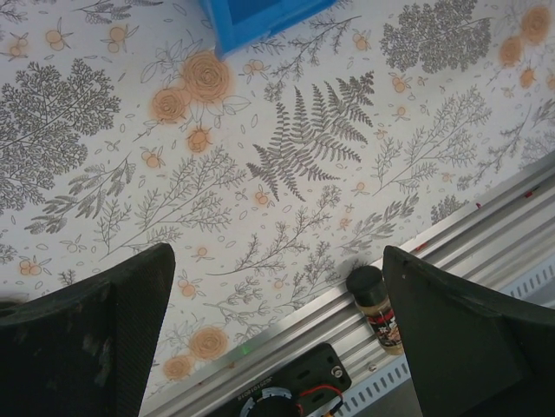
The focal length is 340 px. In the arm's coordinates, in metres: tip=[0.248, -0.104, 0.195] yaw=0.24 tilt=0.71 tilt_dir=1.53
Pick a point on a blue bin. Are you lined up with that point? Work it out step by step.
Blue bin: pixel (241, 22)
Spot straight below the gripper: (233, 192)
Offset right in the picture: about 0.003 m
Offset up in the picture: about 0.134 m
Picture right, in the arm's axes = (cos(yaw), sin(yaw)) = (cos(0.24), sin(0.24)) = (0.971, 0.238)
Picture up, in the arm's axes = (-sin(yaw), cos(yaw)) = (-0.238, 0.971)
Move = offset right * picture right + offset up * picture up = 0.003 * (0.971, 0.238) + 0.134 * (-0.238, 0.971) = (-0.029, 0.131) m
New position = tip + move = (0.248, -0.104) + (-0.029, 0.131) = (0.219, 0.027) m
Length of the move = sqrt((-0.029)^2 + 0.131^2) = 0.134 m
Lined up (within 0.02 m)? 0.134 >= 0.02, so no
